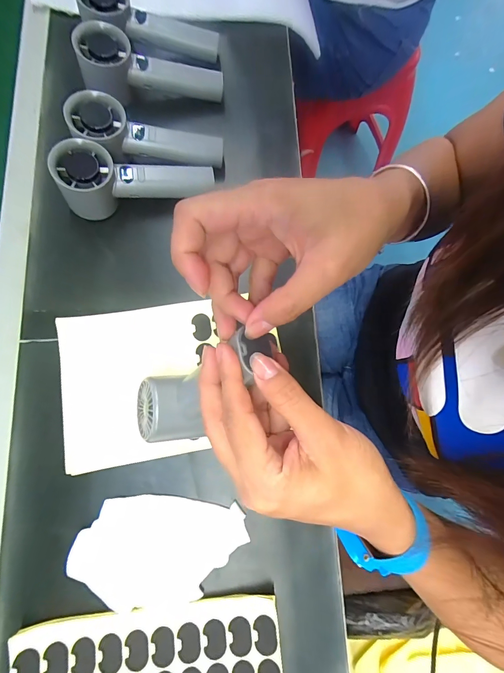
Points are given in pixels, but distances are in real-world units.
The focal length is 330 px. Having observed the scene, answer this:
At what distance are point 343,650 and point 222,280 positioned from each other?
0.343 meters

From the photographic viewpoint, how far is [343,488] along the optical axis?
0.534 ft

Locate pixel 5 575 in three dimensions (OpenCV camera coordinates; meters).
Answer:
(-0.215, 0.208, 0.284)

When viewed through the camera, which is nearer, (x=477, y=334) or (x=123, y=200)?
(x=477, y=334)

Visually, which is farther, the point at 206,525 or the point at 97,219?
the point at 97,219

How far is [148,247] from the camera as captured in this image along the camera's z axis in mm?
351

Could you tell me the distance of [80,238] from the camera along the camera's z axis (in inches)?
13.84

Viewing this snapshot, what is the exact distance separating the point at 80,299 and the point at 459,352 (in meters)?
0.349

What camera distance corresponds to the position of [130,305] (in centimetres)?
34.5

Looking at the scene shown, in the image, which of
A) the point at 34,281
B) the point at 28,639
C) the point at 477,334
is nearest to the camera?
the point at 477,334

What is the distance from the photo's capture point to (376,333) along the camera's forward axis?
429mm

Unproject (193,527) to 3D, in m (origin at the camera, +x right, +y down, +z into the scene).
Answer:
(-0.054, 0.178, 0.303)

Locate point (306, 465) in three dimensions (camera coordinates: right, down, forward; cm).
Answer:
(2.8, 6.6, 16.6)

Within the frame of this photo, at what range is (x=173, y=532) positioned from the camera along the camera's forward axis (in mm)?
301

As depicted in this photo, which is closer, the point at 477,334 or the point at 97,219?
the point at 477,334

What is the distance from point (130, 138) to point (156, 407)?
0.939 feet

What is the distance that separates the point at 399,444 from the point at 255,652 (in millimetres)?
263

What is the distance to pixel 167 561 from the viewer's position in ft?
0.966

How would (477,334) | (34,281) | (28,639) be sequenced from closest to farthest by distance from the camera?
(477,334) < (28,639) < (34,281)

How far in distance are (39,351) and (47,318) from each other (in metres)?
0.034

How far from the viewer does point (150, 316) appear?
0.345 metres

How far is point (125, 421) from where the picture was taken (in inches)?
12.72

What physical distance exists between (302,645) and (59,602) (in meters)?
0.216
